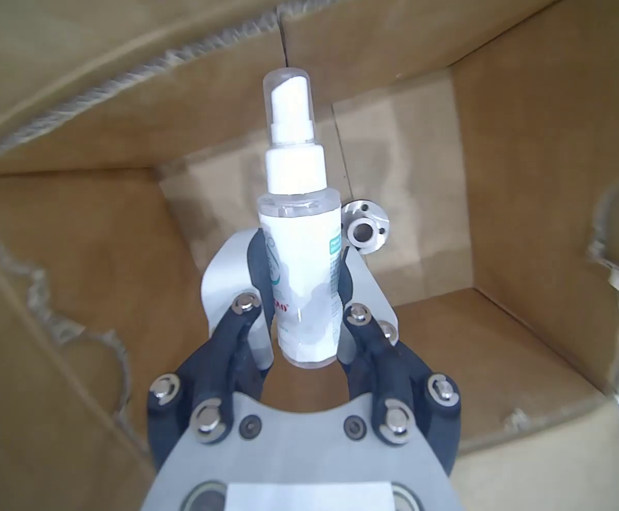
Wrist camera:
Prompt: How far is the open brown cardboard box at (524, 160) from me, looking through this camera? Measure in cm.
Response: 16.4

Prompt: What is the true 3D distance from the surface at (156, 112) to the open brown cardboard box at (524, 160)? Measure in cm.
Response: 22.6

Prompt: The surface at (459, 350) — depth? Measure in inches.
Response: 8.2

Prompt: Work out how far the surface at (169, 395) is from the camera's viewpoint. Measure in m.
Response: 0.064

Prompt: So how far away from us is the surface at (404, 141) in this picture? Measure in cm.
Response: 22.6

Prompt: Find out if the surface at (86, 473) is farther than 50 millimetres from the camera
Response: Yes.

